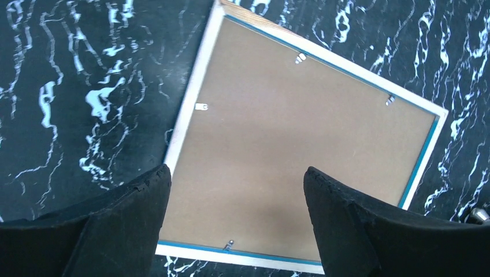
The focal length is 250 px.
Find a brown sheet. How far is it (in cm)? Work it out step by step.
Pixel: (294, 116)
Edge pixels: (267, 254), (329, 67)
Span in the image = sqrt((329 - 267)**2 + (254 - 67)**2) = 197 px
Real span ~ 30.5 cm
Depth = focal length * real span / span in the image = 250 * 30.5 / 197 = 38.7 cm
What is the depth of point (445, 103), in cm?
45.3
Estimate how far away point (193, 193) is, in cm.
34.6
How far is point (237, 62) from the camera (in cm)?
32.8
